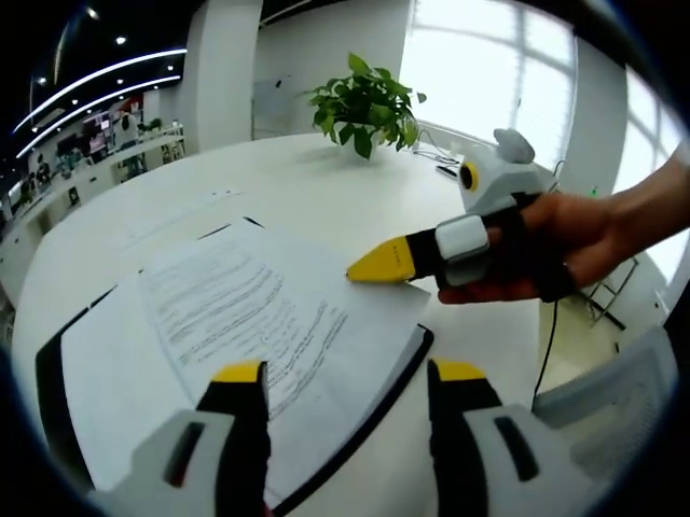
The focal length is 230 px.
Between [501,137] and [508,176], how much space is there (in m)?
0.039

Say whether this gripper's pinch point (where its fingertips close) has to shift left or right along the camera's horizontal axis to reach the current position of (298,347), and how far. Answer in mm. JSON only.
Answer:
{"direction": "left", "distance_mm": 45}

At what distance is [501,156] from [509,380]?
21.3 centimetres

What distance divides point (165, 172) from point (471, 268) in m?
0.888

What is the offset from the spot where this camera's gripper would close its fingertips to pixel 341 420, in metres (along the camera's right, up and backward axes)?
(-0.008, -0.055, -0.014)

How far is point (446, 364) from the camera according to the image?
9.3 cm

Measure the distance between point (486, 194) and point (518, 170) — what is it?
36mm

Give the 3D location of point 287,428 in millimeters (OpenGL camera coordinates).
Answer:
(-42, -116, -120)

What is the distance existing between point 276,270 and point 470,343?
22.4cm

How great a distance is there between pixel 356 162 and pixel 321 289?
58.6cm

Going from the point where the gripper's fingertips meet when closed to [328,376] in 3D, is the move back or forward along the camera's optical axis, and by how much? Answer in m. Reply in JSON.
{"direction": "forward", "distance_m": 0.041}

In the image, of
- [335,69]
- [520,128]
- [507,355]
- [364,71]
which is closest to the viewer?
[507,355]

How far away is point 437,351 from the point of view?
192 mm

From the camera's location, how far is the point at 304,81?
2218mm

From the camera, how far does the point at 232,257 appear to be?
25.2 cm

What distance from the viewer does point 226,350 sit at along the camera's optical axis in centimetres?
15.9

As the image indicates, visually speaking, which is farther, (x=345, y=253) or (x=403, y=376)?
(x=345, y=253)

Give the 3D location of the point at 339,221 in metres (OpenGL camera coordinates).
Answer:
(-0.014, 0.060, -0.363)

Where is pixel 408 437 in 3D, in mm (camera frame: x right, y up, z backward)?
(45, -135, -127)

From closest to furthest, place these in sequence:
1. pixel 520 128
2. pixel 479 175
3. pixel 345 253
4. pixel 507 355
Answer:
pixel 479 175 < pixel 507 355 < pixel 345 253 < pixel 520 128

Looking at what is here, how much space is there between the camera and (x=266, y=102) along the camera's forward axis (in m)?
2.613

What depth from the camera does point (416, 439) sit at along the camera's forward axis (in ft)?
0.411

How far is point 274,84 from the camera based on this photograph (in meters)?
2.402

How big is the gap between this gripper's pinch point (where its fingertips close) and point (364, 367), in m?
0.057

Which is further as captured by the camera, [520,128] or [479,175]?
[520,128]

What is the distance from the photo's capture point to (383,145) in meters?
1.061

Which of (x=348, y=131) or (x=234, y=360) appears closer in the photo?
(x=234, y=360)
